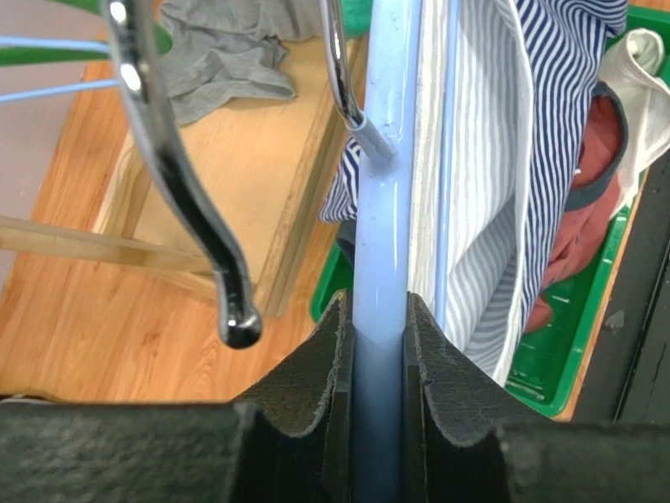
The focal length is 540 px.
So how far away from us is the surface at <632, 342> in this picture (mm)? Return JSON.
Answer: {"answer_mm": 490}
Report the point-to-point distance between the surface at <40, 340> and the surface at <632, 342>. Measure in mm. Return JSON.
Answer: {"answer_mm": 693}
the surface at <647, 340> or the surface at <40, 340> nearer to camera
Return JSON.
Answer: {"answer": "surface at <647, 340>"}
depth of the surface at <426, 415>
Measure in mm. Return JSON.
Answer: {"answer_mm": 72}
